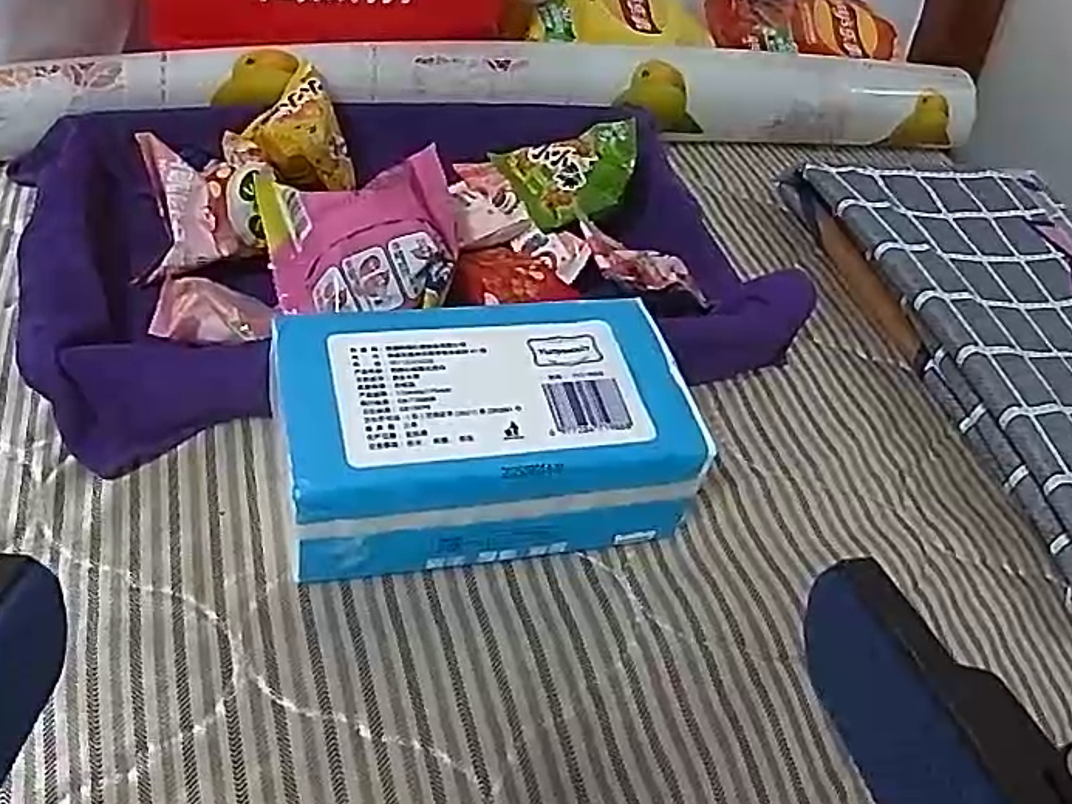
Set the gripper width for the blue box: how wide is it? Around 9.8 centimeters.
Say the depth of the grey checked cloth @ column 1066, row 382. Around 43.9 centimeters.
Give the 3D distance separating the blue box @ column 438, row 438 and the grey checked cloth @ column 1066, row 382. Around 36.3 centimeters.
